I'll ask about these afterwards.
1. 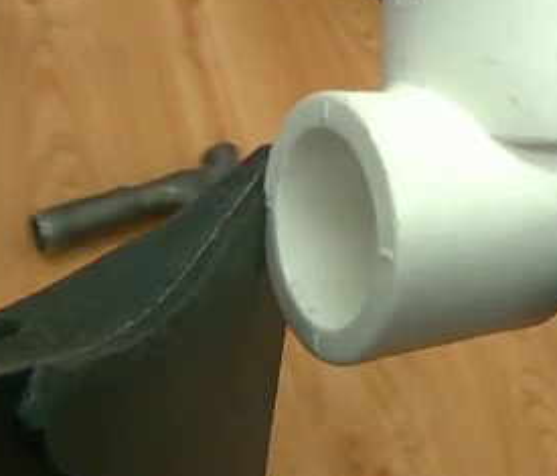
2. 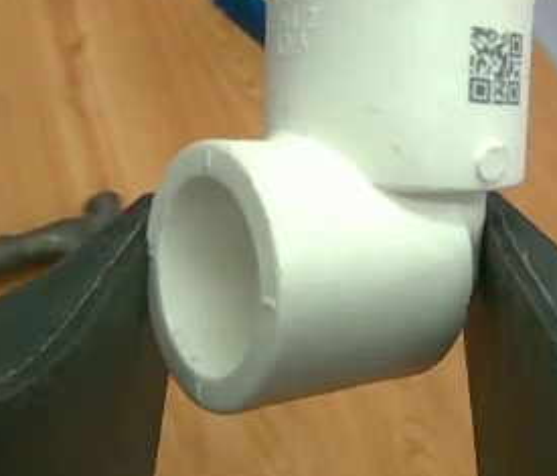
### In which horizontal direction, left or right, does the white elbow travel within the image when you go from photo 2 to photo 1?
right

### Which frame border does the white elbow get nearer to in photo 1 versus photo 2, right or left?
right

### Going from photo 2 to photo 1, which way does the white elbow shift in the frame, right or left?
right

